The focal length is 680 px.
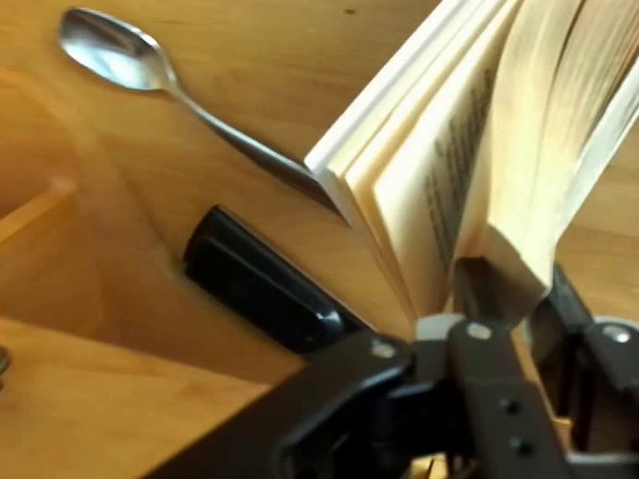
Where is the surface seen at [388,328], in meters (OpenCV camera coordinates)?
(0.047, 0.060, 0.451)

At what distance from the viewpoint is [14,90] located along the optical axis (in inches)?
17.28

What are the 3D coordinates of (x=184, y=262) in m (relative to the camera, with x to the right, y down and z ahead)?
(-0.088, 0.015, 0.456)

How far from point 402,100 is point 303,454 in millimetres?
76

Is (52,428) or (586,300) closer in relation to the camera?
(52,428)

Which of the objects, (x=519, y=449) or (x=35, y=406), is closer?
(x=519, y=449)

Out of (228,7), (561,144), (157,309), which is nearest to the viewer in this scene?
(561,144)

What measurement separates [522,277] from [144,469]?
0.544 feet

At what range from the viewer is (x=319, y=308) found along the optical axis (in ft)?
1.409

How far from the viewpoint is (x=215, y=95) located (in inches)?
16.03

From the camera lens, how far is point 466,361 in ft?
0.378

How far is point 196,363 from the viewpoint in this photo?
51.3cm

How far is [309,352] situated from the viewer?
1.451 feet

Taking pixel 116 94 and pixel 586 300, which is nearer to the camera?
pixel 586 300

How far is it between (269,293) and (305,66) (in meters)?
0.144

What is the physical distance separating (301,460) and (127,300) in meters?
0.429

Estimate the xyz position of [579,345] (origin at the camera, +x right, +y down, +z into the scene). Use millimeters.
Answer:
(49, 20, 124)

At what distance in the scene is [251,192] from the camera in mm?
435

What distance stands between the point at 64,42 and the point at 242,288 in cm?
17.7

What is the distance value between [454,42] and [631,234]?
0.264 m

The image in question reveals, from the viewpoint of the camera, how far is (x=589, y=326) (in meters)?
0.127

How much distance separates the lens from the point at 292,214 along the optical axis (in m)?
0.432

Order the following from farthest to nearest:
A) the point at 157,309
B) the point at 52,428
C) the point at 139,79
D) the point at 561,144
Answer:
the point at 157,309 > the point at 139,79 > the point at 52,428 > the point at 561,144
